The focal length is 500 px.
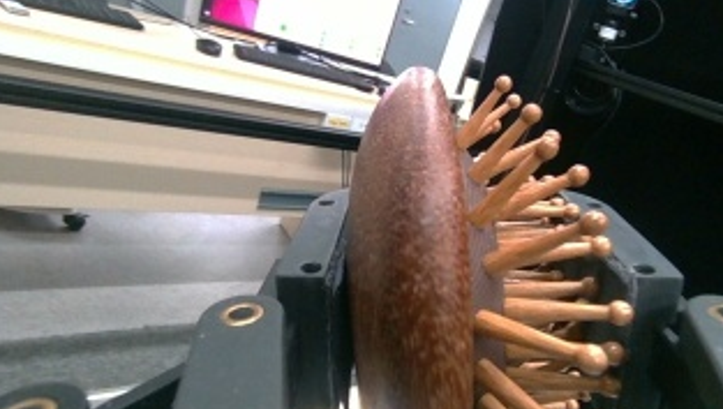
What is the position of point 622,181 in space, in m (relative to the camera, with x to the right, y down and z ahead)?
(0.713, -0.063, 1.307)

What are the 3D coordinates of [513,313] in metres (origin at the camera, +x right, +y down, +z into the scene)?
(0.027, 0.020, 0.088)

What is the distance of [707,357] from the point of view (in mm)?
61

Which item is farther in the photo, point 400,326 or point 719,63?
point 719,63

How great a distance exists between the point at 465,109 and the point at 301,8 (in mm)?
620

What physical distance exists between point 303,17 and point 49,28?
2.409 ft

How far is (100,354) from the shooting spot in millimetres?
1317

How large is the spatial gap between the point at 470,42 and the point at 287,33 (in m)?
3.661

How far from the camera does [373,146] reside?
85 mm

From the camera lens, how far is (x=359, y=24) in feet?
5.526

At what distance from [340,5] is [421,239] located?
1.696 meters

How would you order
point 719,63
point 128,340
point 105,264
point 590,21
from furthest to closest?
point 105,264 → point 128,340 → point 590,21 → point 719,63

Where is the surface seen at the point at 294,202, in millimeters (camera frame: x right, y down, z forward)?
(-202, -7, 1563)

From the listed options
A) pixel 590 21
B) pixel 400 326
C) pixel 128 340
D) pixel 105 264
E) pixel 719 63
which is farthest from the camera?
pixel 105 264

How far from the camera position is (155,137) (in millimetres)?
1289

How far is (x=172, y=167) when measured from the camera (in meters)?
1.348

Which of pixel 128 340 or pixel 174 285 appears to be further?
pixel 174 285

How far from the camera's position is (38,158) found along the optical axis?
3.955 ft

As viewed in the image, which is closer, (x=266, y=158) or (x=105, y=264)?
(x=266, y=158)

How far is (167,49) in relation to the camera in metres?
1.258

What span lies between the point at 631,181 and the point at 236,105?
1.048 metres

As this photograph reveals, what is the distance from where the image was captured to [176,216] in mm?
2036

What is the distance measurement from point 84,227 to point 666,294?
198.6 cm
